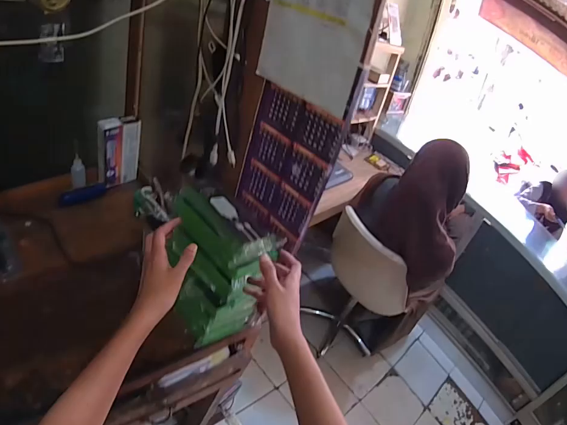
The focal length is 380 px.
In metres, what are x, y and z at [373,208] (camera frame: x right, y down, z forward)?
(0.309, -0.016, 1.251)

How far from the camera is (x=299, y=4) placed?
1.446 feet

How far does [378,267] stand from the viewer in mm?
1242

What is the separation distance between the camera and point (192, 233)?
577 mm

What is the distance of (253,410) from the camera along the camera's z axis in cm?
128.6

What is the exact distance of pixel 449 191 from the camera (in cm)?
105.2

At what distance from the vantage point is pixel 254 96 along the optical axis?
55.1 cm

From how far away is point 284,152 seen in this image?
0.541m

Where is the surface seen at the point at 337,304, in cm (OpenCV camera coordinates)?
(28.2, 44.3, 181.4)

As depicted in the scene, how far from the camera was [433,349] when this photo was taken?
1919 millimetres

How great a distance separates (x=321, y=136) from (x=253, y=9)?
20.1 centimetres

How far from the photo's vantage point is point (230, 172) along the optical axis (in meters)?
0.634

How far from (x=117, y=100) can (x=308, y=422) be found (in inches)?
31.23

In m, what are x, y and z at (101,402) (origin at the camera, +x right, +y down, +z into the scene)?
(-0.177, 0.198, 0.315)
